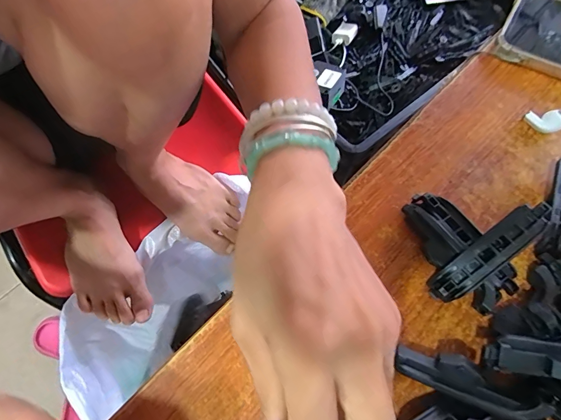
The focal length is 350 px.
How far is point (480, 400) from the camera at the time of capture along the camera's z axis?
18.4cm

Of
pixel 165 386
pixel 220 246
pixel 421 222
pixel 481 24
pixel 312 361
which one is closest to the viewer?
pixel 312 361

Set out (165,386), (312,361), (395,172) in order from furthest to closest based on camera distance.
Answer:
(395,172)
(165,386)
(312,361)

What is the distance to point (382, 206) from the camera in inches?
9.80

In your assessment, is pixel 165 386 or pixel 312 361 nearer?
pixel 312 361

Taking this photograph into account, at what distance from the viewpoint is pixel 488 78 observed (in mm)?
295

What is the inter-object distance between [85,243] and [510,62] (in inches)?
17.61

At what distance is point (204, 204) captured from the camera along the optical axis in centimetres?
44.0

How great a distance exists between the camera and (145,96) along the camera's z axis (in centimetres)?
22.7

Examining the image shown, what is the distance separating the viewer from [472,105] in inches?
11.10

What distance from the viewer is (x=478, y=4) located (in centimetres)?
82.8

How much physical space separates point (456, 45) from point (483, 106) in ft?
1.943

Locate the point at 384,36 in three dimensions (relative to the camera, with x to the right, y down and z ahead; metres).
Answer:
(0.222, -0.374, 0.776)

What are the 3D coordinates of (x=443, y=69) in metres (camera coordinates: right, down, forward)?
(0.328, -0.285, 0.736)

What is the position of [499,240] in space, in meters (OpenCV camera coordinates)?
(0.124, 0.017, 0.208)

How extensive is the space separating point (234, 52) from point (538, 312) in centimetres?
25.5

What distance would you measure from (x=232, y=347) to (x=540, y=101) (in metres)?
0.294

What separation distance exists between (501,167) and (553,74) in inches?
3.92

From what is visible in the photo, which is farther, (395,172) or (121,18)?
(395,172)

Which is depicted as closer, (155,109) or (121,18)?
(121,18)

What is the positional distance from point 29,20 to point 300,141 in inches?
5.86

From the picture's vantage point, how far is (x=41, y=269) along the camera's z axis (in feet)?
1.329

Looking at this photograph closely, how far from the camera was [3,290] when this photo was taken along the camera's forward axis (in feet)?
2.638
